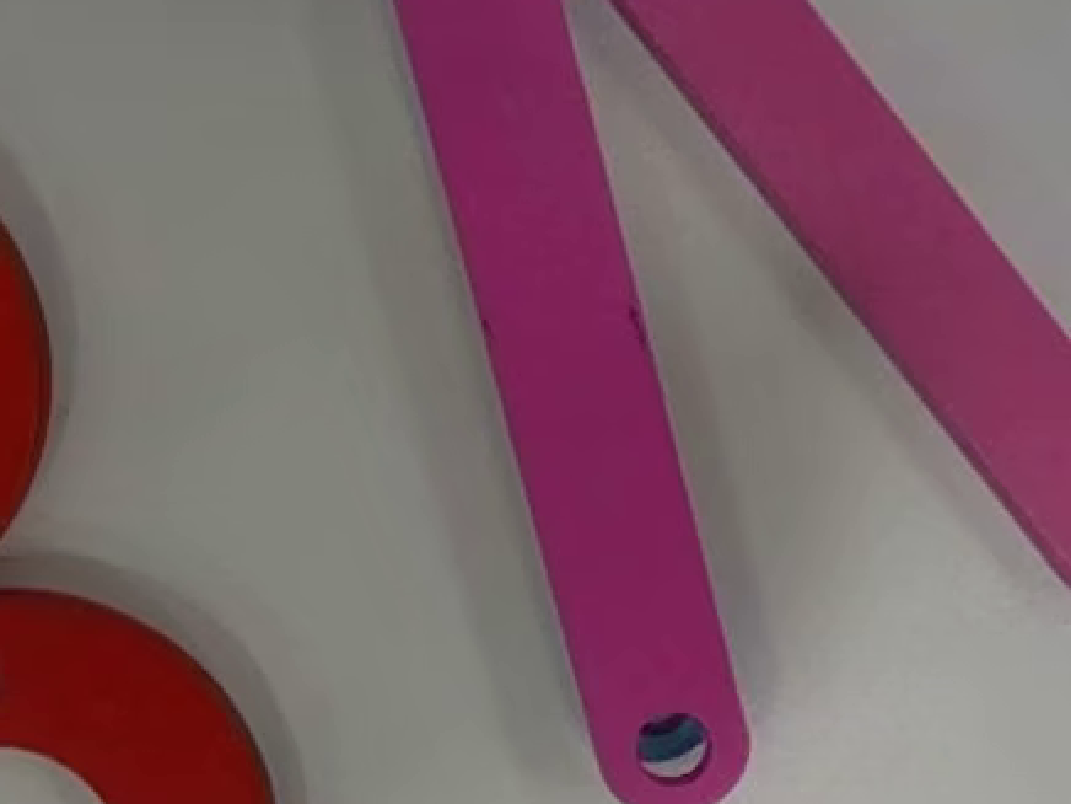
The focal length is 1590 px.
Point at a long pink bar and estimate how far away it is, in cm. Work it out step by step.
Location: (826, 148)
Endpoints: (800, 240), (920, 146)
Size in pixels = sqrt((920 - 800)^2 + (240 - 146)^2) = 152 px
Actual size ≈ 1.9 cm
Distance = focal length * actual size / size in pixels = 1590 * 1.9 / 152 = 19.9 cm
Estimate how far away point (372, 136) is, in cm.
20.4
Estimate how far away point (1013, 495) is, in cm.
20.2
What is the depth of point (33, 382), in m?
0.202
